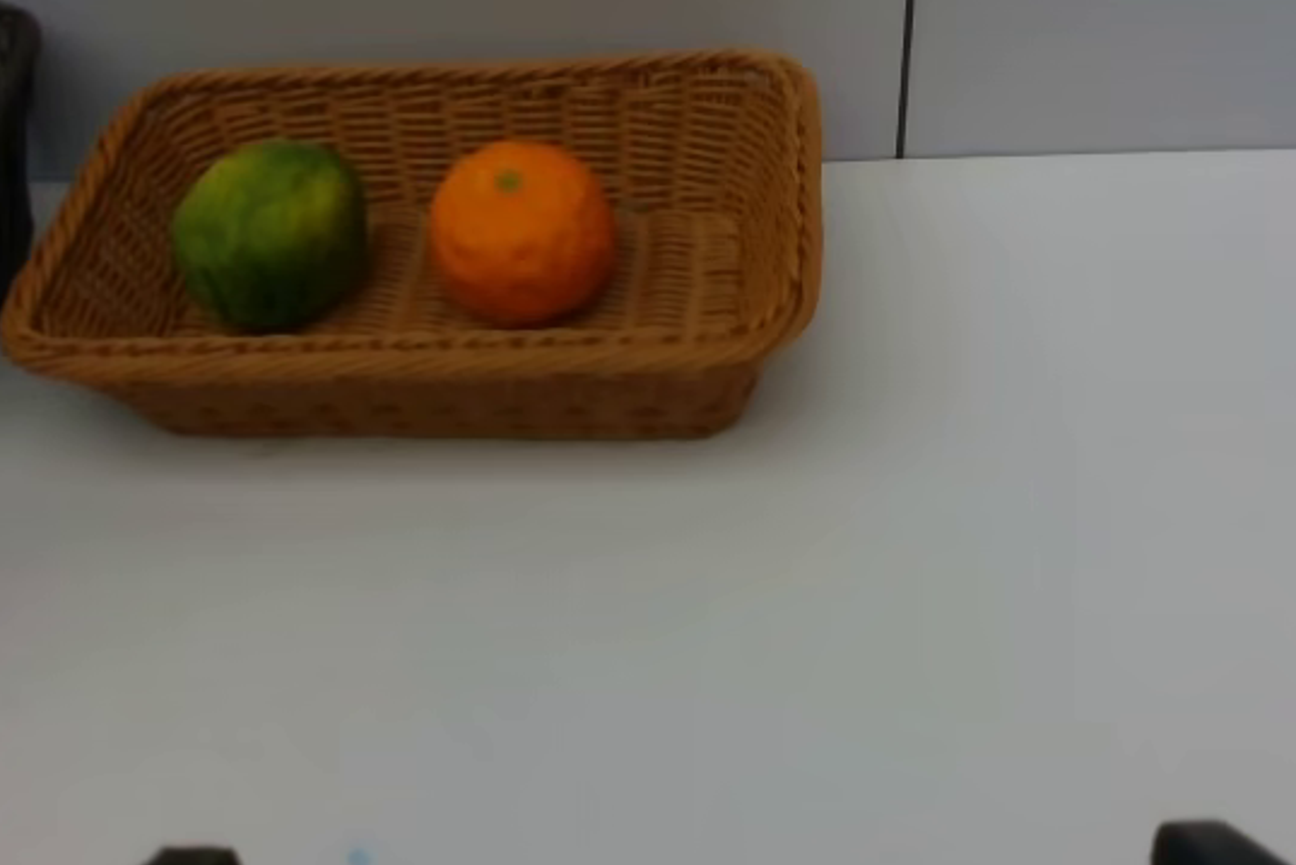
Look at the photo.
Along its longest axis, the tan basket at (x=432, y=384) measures 12 in.
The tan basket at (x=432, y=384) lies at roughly 20 in from the camera.
